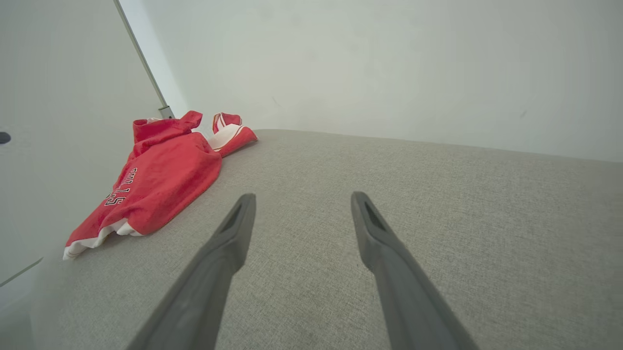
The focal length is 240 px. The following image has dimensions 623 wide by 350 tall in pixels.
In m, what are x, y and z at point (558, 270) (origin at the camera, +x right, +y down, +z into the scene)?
(0.176, 0.055, 0.164)

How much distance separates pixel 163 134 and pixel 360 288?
40.3cm

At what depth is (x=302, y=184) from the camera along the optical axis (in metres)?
0.322

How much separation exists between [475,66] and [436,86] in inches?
2.82

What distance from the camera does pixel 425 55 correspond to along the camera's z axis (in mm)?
467

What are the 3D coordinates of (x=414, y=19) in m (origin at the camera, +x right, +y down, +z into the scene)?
(0.193, -0.333, 0.445)

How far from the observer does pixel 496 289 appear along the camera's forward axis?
163mm

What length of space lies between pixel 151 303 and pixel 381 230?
0.239 meters

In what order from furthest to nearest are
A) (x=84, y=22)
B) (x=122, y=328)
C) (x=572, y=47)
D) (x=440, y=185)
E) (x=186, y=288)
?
1. (x=84, y=22)
2. (x=572, y=47)
3. (x=440, y=185)
4. (x=122, y=328)
5. (x=186, y=288)

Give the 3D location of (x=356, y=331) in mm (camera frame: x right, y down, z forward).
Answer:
(30, 95, 163)

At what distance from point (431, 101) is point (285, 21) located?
410 mm

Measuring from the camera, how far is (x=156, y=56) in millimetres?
912

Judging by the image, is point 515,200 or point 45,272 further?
point 45,272

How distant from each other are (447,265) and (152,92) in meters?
1.150

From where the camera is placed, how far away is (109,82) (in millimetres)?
816

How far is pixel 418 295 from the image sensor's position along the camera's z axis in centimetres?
6.2

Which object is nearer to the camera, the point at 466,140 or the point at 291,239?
the point at 291,239

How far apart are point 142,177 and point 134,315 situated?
0.192 meters

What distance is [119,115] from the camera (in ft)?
2.829

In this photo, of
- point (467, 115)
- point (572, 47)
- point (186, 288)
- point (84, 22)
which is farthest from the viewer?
point (84, 22)

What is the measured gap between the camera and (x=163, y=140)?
397 mm

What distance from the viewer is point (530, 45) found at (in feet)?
1.217

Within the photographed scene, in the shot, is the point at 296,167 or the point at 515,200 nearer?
the point at 515,200
